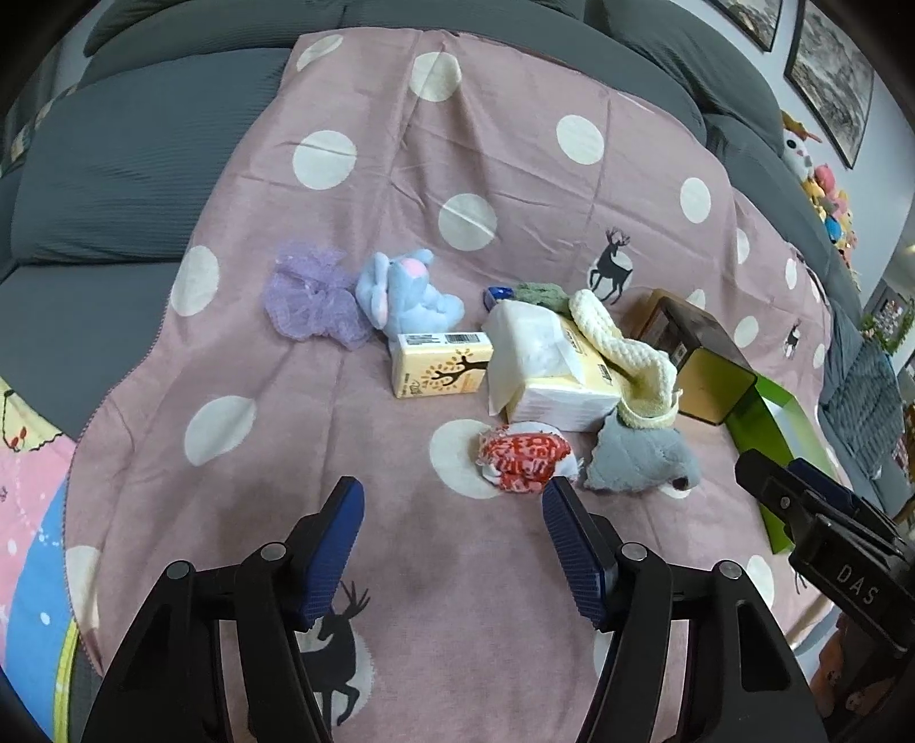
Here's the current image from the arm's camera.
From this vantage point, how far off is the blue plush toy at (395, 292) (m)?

Roughly 0.280 m

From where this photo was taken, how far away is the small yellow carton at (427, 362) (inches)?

Roughly 10.5 in

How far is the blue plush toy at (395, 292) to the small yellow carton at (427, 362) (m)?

Roughly 0.067 m

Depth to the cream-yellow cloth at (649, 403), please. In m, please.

Roughly 0.268 m

